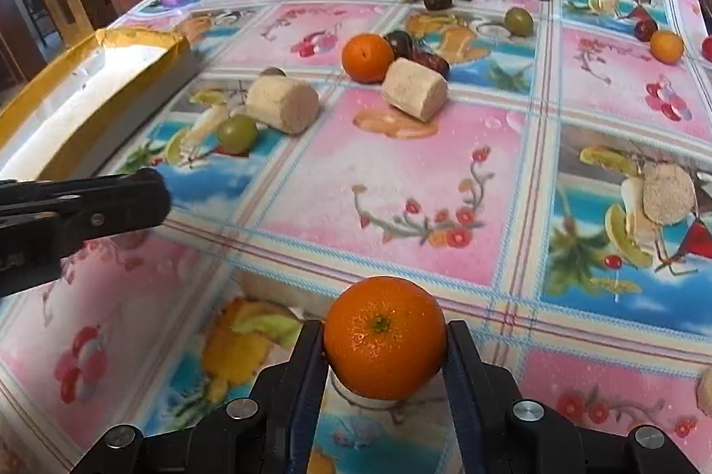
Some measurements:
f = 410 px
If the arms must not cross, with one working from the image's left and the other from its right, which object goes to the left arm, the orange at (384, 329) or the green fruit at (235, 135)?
The green fruit.

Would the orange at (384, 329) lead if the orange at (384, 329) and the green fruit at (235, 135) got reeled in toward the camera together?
Yes.

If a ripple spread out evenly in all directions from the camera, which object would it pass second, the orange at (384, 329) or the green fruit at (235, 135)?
The green fruit.

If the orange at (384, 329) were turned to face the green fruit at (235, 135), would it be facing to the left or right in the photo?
Left.

